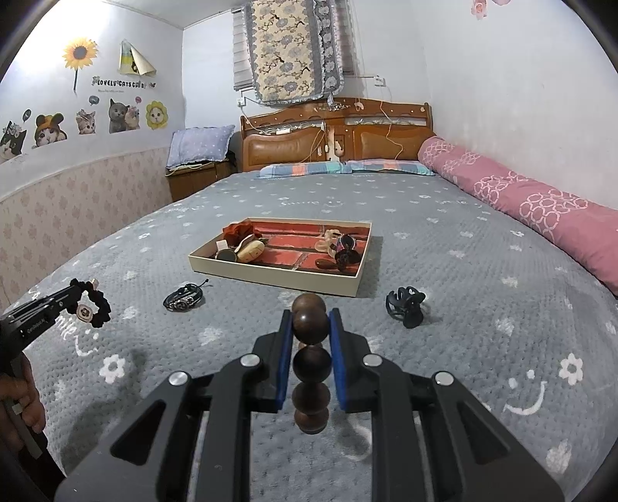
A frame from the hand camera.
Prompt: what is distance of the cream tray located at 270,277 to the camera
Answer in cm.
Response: Roughly 37.5cm.

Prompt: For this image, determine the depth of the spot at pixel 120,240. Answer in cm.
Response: Roughly 66.8cm.

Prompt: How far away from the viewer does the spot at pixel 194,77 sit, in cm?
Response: Roughly 184.0cm.

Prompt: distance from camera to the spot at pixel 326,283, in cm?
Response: Roughly 34.5cm.

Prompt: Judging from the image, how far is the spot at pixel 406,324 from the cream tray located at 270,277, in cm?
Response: Roughly 21.7cm.

